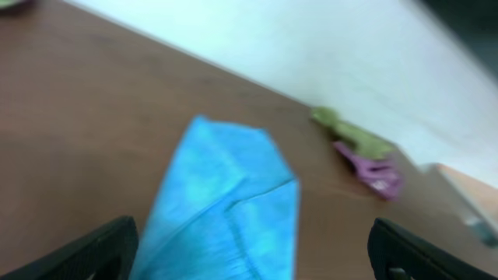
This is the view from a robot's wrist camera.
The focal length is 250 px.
[request] Give the along-axis distance from the fingertip plane to the cloth @ (x=220, y=230). Measure in m. Leave out the unit.
[reply] 0.145
[request] How much do I need to move up or down, in my own frame, to center the gripper on the cloth @ (x=220, y=230)? Measure in m.
[reply] down 0.149
[request] L/R offset to the cloth @ (x=220, y=230) from the tips? Measure in m.
[reply] left 0.034
